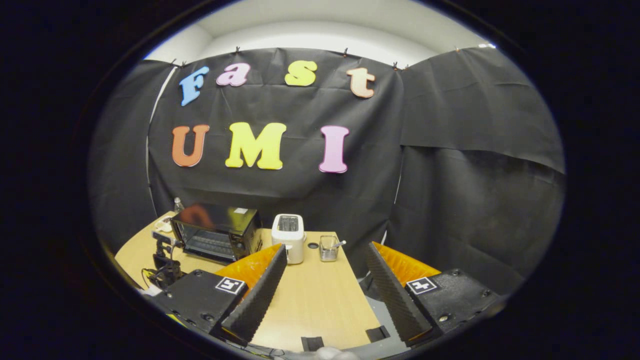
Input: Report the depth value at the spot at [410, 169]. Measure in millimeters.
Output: 849
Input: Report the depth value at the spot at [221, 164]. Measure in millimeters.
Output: 826
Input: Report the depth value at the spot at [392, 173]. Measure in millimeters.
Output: 959
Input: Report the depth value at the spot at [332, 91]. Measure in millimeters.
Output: 833
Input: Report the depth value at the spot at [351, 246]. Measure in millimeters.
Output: 1069
